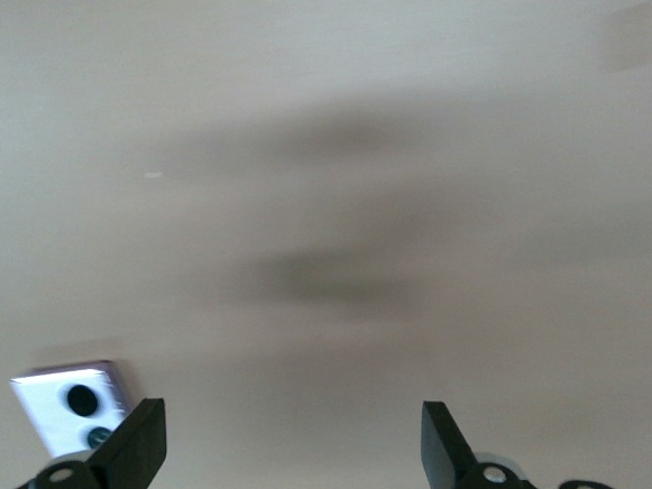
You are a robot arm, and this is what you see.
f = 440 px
Checking: how far is the surface at x=498, y=121 from my camera right now? Roughly is fine. Write numbers in words.
=> twenty-four centimetres
The squarish lilac-white phone seen at x=73, y=405 is how far from the surface at x=587, y=402? Roughly is fine. Write numbers in words.
=> thirty-eight centimetres
Less than 20 centimetres between the lens and the surface at x=167, y=261?
=> no
For the squarish lilac-white phone seen at x=73, y=405 and the surface at x=571, y=280, which is farther from the camera?
=> the squarish lilac-white phone seen at x=73, y=405
ok so the surface at x=106, y=421 and the surface at x=54, y=136, which one is further away from the camera in this shot
=> the surface at x=106, y=421
I want to know how far the surface at x=587, y=402 is from the camera. Roughly is fine. Write numbers in words.
=> thirty-one centimetres
